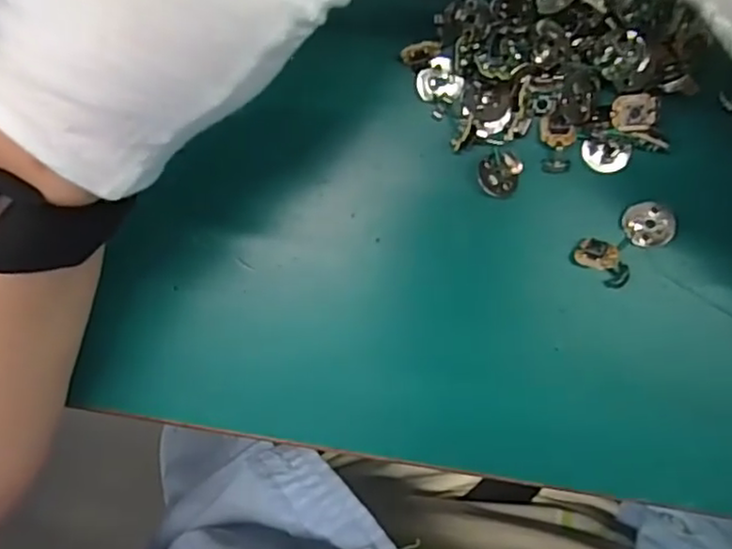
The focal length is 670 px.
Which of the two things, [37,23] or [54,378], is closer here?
[37,23]

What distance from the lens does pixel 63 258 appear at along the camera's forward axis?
6.72 inches

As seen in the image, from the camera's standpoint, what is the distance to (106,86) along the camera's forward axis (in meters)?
0.132

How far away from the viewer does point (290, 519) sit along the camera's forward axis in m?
0.278

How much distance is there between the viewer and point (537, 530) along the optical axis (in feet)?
0.923

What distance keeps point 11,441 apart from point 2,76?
0.408ft

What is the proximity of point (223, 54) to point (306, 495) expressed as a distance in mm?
205

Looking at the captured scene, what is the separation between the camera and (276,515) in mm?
286

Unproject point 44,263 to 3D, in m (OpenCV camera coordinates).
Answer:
(-0.080, -0.003, 0.166)

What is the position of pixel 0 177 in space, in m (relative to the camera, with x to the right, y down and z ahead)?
(-0.079, -0.021, 0.145)

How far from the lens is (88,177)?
144 mm

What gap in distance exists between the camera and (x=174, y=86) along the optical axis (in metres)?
0.135

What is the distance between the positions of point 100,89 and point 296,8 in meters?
0.042

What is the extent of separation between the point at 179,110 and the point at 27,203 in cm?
4.2

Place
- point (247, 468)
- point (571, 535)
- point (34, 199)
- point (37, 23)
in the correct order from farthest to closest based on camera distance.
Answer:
point (247, 468) → point (571, 535) → point (34, 199) → point (37, 23)

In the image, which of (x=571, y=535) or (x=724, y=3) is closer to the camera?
(x=724, y=3)

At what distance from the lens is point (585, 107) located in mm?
219

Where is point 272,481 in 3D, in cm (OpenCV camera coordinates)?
(-4.1, 9.2, 29.7)

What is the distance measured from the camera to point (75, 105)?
134mm

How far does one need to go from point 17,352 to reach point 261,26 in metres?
0.116

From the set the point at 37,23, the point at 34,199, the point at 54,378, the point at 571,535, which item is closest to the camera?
the point at 37,23

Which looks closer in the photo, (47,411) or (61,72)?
(61,72)

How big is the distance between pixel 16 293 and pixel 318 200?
14.4cm
